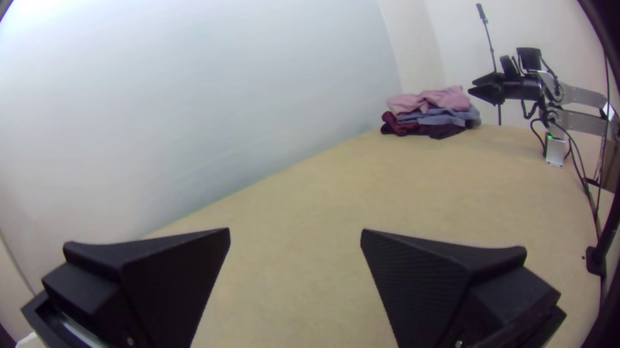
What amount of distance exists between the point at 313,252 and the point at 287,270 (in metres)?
0.04

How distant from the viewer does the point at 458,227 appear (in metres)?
0.22

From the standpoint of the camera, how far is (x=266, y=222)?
0.35m

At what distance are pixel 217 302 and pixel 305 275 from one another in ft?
0.34

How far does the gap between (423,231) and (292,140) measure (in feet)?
1.77

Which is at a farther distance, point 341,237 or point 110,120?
point 110,120

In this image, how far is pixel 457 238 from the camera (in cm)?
20.8

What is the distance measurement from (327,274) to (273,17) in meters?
0.73

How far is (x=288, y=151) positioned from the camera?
2.348ft

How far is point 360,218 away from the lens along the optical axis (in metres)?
0.30

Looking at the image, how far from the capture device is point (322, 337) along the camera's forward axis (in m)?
0.16

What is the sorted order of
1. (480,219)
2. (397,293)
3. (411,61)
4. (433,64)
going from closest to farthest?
(397,293) → (480,219) → (411,61) → (433,64)

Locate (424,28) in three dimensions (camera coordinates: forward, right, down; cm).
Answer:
(123.4, 102.7, -119.1)

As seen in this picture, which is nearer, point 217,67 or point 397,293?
point 397,293

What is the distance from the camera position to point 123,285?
0.04 meters

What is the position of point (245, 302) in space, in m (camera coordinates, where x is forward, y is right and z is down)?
(0.209, -0.052, 0.133)

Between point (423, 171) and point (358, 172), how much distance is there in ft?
0.43

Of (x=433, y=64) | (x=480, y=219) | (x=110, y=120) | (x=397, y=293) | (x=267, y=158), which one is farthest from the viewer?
(x=433, y=64)

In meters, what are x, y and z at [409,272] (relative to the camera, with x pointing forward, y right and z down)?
(0.066, 0.040, 0.033)

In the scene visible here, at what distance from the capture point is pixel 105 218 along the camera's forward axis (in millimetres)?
414

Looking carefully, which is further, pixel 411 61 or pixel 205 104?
pixel 411 61

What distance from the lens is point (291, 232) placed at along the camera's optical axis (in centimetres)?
31.1

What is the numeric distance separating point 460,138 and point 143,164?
2.754 ft
